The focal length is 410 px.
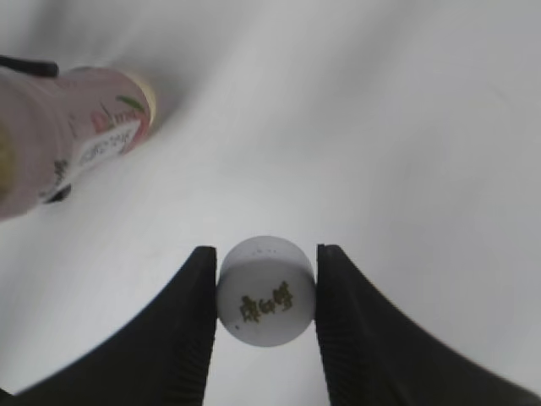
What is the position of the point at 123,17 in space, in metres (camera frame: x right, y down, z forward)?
(-0.108, -0.124, 0.304)

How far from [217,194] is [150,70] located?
0.10m

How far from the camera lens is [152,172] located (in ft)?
1.04

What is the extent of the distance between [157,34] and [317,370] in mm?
288

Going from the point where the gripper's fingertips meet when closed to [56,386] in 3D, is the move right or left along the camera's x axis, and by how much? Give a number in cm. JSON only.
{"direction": "left", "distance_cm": 3.0}

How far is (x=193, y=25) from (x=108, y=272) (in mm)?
199

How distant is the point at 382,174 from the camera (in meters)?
0.32

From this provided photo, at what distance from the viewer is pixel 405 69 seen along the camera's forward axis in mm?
309

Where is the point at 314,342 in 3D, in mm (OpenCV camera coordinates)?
(34, 125, 335)

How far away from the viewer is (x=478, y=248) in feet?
1.06

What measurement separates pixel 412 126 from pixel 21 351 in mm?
354

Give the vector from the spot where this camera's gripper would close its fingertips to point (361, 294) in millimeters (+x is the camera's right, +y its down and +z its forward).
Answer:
(20, -2, -31)

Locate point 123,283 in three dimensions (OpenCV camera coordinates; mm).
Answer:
(-117, 76, 328)

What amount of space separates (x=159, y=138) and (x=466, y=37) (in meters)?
0.24

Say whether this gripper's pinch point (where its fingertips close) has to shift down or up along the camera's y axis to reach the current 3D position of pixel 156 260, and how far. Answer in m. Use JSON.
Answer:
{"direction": "down", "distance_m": 0.031}

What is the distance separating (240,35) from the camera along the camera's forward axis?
1.002ft

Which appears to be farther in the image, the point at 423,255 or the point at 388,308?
the point at 423,255

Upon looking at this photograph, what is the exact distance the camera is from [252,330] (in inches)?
4.56

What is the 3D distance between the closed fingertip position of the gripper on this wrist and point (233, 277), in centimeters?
1.3

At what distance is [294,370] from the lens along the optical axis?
337 millimetres

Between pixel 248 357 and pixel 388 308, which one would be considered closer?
pixel 388 308

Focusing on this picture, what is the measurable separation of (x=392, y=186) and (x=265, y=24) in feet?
0.51

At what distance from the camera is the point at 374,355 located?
6.8 centimetres

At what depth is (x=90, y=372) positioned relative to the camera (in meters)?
0.06

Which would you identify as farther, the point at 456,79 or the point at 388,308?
the point at 456,79
